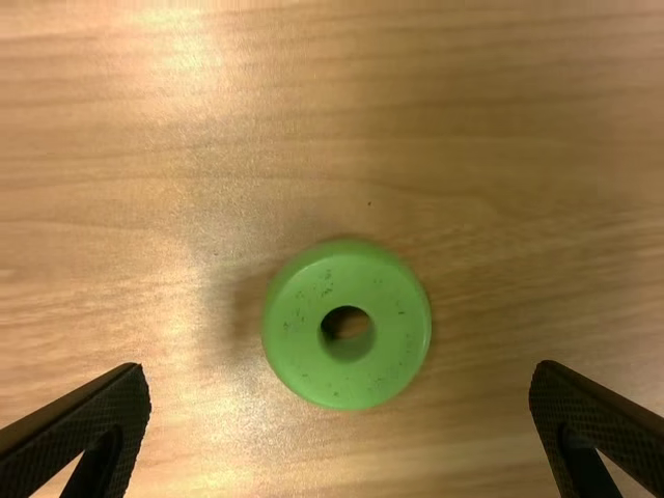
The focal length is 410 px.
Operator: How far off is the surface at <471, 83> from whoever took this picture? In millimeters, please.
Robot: Roughly 133 millimeters.
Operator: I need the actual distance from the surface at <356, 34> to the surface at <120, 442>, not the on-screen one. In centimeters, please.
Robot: Roughly 12.8 centimeters.
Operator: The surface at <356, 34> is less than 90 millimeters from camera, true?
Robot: No.
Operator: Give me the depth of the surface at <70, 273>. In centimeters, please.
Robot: Roughly 13.6 centimeters.
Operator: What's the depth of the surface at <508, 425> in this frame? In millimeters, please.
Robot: Roughly 145 millimeters.
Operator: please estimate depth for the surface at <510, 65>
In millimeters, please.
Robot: Roughly 133 millimeters.
